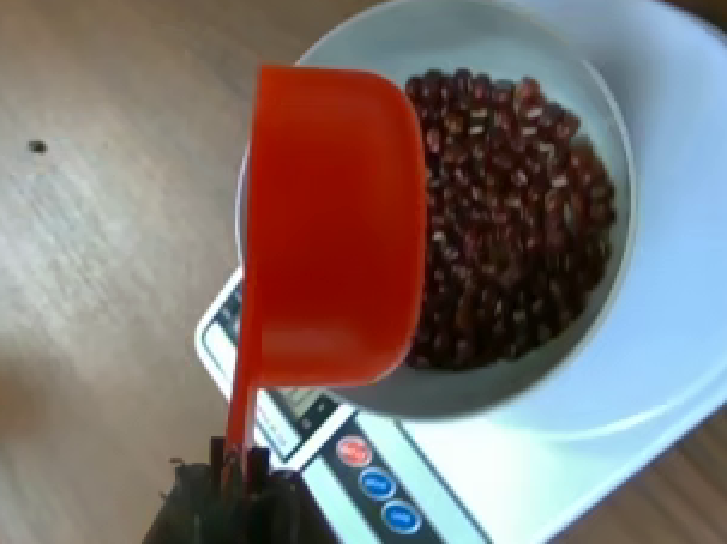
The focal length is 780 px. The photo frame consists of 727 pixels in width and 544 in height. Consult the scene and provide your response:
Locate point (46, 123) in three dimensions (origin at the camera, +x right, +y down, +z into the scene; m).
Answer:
(-0.183, -0.086, 0.425)

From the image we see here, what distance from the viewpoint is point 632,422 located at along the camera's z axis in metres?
0.242

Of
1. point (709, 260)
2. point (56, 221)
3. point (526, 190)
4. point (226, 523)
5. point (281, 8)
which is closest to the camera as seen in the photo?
point (226, 523)

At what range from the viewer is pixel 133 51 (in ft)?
1.293

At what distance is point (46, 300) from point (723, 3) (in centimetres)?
34.7

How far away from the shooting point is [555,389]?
25.0cm

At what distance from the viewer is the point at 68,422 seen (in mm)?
405

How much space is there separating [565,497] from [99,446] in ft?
0.783

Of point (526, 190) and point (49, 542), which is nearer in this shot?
point (526, 190)

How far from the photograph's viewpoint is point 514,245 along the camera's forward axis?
251 mm

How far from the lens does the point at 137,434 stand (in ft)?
1.251

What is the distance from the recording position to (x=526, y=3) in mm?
258

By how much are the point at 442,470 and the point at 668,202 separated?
0.118 meters

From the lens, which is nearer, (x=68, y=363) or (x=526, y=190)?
(x=526, y=190)

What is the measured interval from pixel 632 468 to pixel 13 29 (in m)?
0.406

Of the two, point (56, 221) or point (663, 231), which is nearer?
point (663, 231)

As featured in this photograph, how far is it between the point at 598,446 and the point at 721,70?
11.8 cm

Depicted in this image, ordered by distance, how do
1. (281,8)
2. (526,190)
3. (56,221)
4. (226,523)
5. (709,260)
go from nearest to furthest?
(226,523) → (709,260) → (526,190) → (281,8) → (56,221)

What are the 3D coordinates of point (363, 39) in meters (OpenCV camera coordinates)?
(0.000, -0.071, 0.234)

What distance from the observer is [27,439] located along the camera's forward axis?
42.1 cm

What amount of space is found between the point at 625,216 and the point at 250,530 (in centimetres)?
18.3

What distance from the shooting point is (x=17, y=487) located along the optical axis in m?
0.424

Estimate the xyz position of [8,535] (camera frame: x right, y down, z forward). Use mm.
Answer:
(-201, 150, 426)
